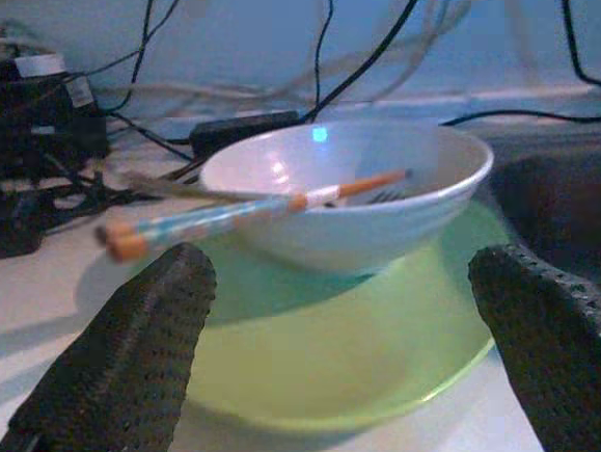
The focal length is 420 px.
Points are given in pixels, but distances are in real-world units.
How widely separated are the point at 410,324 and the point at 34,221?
0.30 metres

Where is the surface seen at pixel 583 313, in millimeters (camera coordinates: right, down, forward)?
(45, 14, 65)

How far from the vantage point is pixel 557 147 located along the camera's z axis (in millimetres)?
420

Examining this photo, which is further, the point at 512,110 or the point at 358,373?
the point at 512,110

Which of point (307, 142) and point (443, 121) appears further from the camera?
point (443, 121)

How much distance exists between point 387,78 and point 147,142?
1.016 ft

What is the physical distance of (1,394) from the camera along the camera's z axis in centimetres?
20.5

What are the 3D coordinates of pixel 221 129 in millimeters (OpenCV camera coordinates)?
(-91, -111, 488)

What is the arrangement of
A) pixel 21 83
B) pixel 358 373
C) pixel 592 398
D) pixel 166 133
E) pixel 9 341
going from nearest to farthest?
pixel 592 398 < pixel 358 373 < pixel 9 341 < pixel 21 83 < pixel 166 133

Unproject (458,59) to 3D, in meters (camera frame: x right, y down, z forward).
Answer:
(0.177, -0.186, 0.469)

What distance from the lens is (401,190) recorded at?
0.906 ft

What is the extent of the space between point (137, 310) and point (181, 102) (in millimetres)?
511

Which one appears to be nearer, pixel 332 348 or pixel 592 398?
pixel 592 398

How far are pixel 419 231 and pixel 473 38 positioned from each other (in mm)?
357

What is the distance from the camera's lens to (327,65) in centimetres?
48.3

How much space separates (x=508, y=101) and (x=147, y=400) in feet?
1.71

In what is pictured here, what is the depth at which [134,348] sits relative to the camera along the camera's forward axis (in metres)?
0.06

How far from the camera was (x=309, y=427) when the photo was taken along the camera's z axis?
14.0 cm

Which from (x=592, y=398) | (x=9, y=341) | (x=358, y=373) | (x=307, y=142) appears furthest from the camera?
(x=307, y=142)

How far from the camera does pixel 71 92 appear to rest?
48.9 centimetres

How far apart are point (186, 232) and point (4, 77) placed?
47.6cm

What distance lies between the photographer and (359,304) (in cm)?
22.5

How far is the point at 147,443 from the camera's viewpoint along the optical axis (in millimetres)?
68
